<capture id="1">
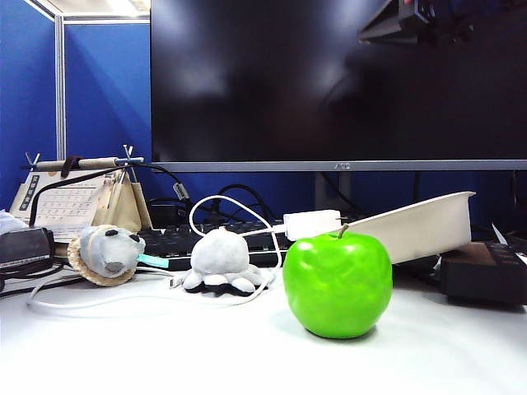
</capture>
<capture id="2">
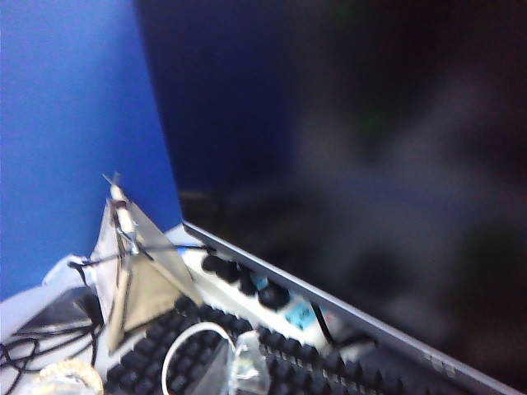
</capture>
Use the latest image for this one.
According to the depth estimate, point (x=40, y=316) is 19.7 inches from the camera.
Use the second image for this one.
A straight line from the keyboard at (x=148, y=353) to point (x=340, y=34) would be 15.0 inches long.
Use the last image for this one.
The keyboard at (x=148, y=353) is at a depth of 16.5 inches.
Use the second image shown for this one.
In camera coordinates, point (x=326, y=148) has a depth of 9.6 inches.
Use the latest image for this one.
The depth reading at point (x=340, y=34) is 8.0 inches.
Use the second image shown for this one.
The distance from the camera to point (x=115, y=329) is 18.1 inches.
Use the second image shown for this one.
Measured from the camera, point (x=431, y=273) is 8.8 inches away.
